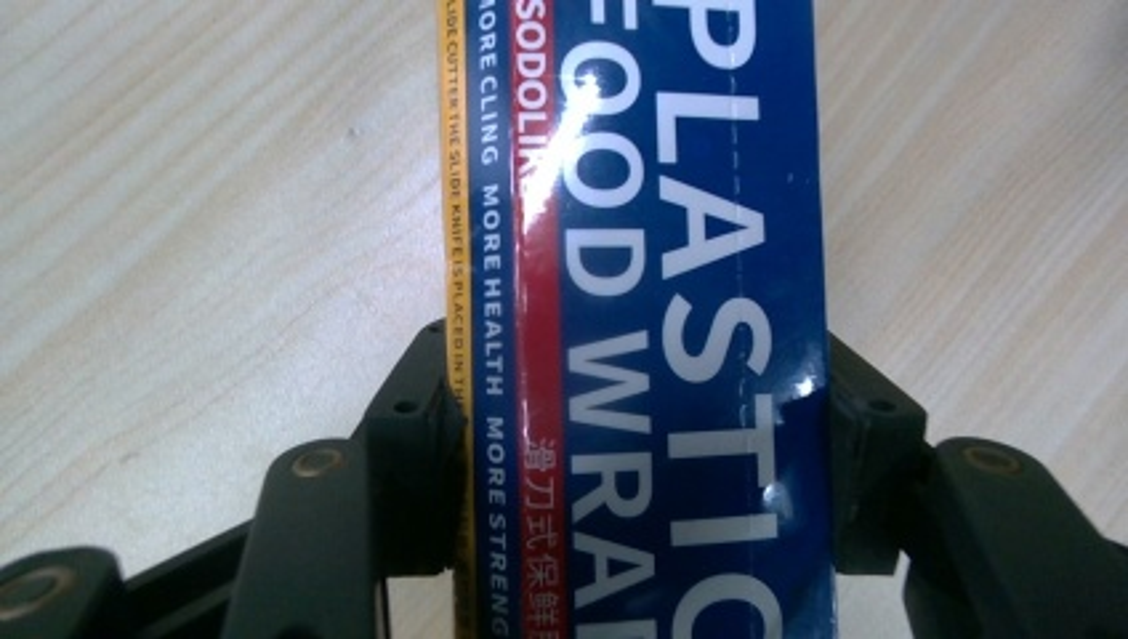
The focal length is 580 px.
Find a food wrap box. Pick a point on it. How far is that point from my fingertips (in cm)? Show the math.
Where the fingertips would meet: at (613, 358), depth ≈ 11.4 cm
Food wrap box: at (637, 304), depth ≈ 6.3 cm
Ahead = object depth - fingertip depth = 6.3 - 11.4 = -5.1 cm
Right of the fingertips ≈ -0.2 cm
Down from the fingertips ≈ -0.9 cm
Distance = √(ahead² + right² + down²) = √((-5.1)² + (-0.2)² + (-0.9)²) = 5.2 cm
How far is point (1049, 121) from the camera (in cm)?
14.4
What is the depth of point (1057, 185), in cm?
14.4
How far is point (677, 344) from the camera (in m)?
0.063
